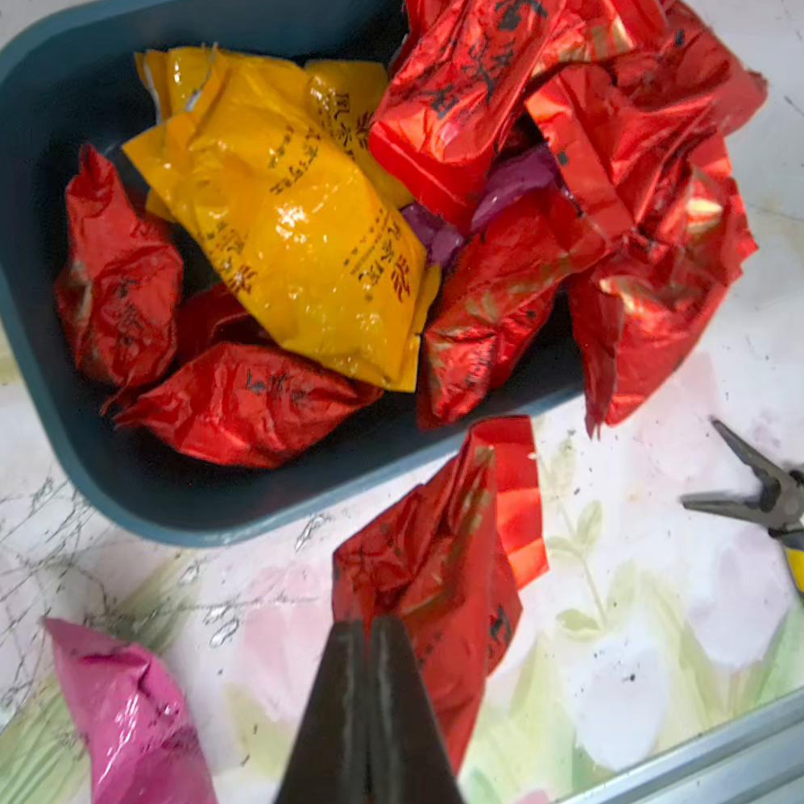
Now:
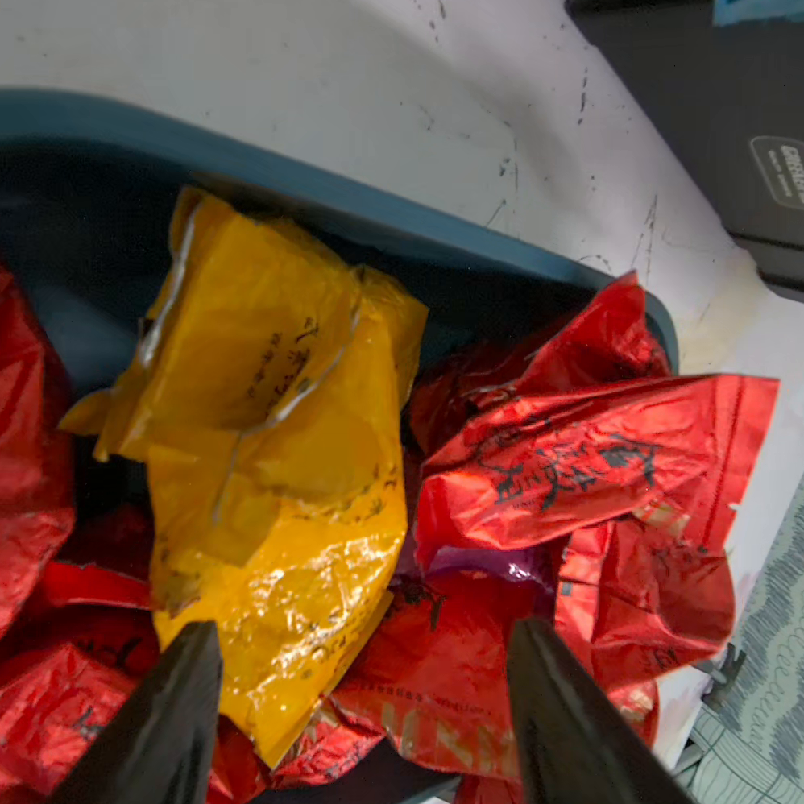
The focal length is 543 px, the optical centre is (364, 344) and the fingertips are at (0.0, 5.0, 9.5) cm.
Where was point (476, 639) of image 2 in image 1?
[519, 225]
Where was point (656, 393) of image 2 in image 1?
out of view
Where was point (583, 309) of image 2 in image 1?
out of view
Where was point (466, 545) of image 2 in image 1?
[463, 167]
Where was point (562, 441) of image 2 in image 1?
[470, 45]
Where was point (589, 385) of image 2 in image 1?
out of view
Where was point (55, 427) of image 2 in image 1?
[143, 210]
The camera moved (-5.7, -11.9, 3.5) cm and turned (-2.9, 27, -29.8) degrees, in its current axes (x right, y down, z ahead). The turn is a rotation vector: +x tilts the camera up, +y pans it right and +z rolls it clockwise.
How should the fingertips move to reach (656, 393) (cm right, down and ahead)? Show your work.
Match in image 1: out of view, so can't triangulate
Depth by eye ≈ 13.8 cm
Right of the camera = (x - centre x) · depth / focal length = (656 - 364) · 13.8 / 543 = 7.4 cm
Down from the camera = (y - centre y) · depth / focal length = (393 - 344) · 13.8 / 543 = 1.2 cm
From the fingertips = (right, down, depth) - fingertips = (7.4, 1.2, 13.8) - (0.0, 5.0, 9.5) = (7.4, -3.8, 4.3) cm
Is that point where the fingertips would close? no
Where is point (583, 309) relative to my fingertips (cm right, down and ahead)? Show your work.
Match in image 1: out of view, so can't triangulate
Depth by eye ≈ 13.6 cm
Right of the camera = (x - centre x) · depth / focal length = (583 - 364) · 13.6 / 543 = 5.5 cm
Down from the camera = (y - centre y) · depth / focal length = (309 - 344) · 13.6 / 543 = -0.9 cm
From the fingertips = (right, down, depth) - fingertips = (5.5, -0.9, 13.6) - (0.0, 5.0, 9.5) = (5.5, -5.9, 4.1) cm
Is that point where the fingertips would close? no
